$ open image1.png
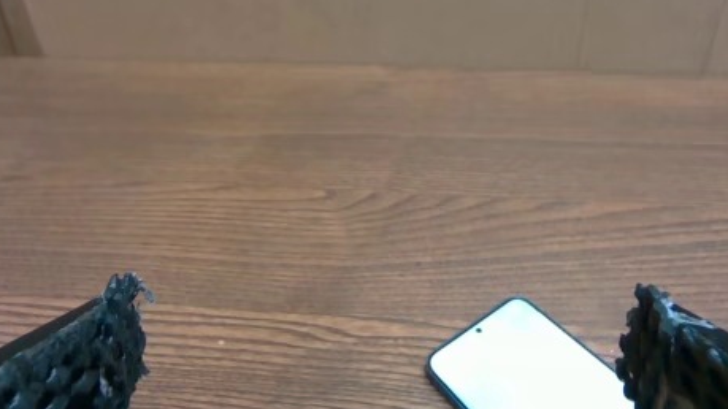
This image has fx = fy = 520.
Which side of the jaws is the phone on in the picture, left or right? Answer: Right
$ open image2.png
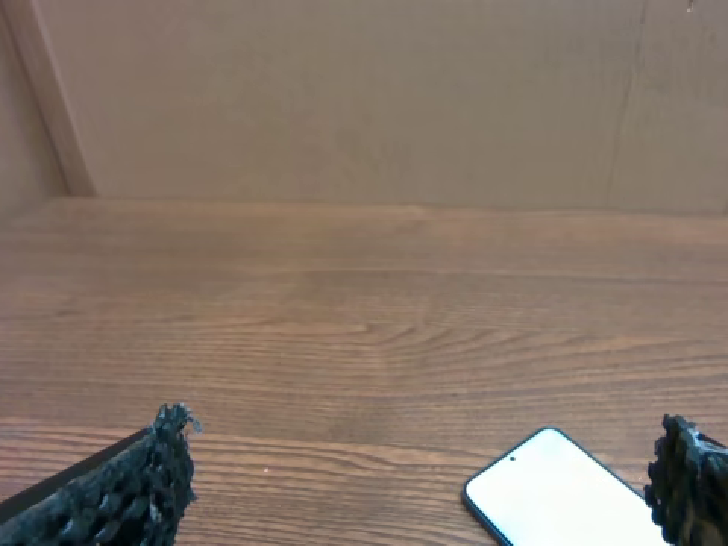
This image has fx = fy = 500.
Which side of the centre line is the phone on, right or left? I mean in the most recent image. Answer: Right
